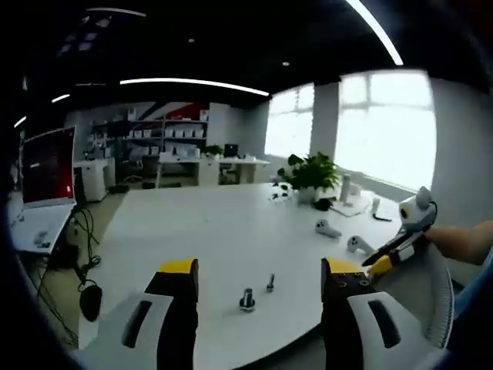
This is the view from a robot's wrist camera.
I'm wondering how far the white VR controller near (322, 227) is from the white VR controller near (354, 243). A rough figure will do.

Roughly 0.18 m

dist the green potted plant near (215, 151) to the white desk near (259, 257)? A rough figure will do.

Roughly 3.24 m

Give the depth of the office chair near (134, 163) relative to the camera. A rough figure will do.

Roughly 3.91 m

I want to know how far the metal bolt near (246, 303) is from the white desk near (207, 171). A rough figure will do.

Roughly 2.94 m

